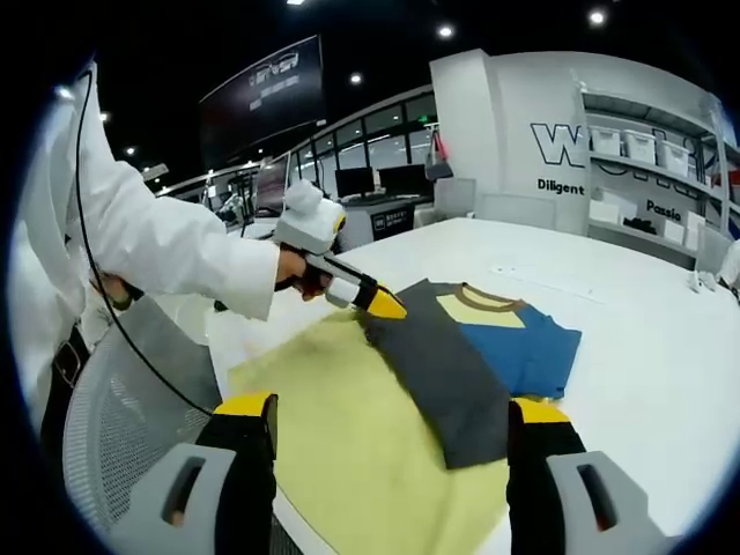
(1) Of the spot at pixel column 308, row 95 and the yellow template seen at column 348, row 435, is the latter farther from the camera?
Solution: No.
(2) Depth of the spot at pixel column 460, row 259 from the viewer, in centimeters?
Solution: 61.3
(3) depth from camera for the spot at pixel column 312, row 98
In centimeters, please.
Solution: 52.9
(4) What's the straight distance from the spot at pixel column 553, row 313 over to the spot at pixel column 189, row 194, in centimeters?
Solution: 655.5
